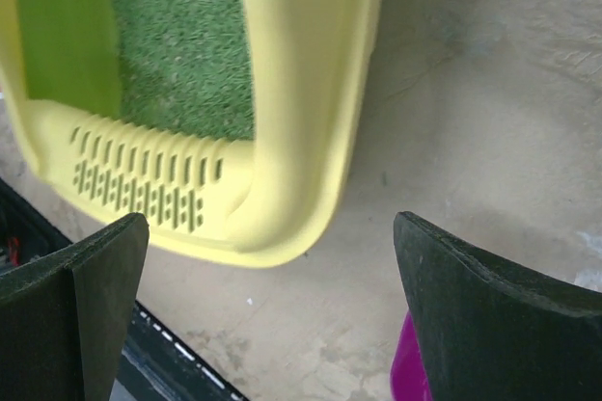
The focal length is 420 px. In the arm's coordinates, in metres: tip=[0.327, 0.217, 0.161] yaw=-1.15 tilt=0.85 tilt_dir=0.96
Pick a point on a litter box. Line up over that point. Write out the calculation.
Litter box: pixel (233, 198)
Where the gripper would land: (340, 183)
Offset right in the image ≈ -0.058 m
Offset up in the image ≈ -0.012 m
Image right, in the arm's axes = (cos(yaw), sin(yaw)) = (cos(-1.15), sin(-1.15)) = (0.408, -0.913)
Image up, in the arm's axes = (-sin(yaw), cos(yaw)) = (0.913, 0.408)
Move = offset right · image right + offset up · image up = -0.058 · (0.408, -0.913) + (-0.012) · (0.913, 0.408) = (-0.035, 0.048) m
Goal = tip + move = (0.327, 0.217) + (-0.035, 0.048) = (0.292, 0.265) m
Distance to move = √((-0.035)² + 0.048²) = 0.059 m
Lined up already (within 0.02 m)? 0.059 ≥ 0.02, so no
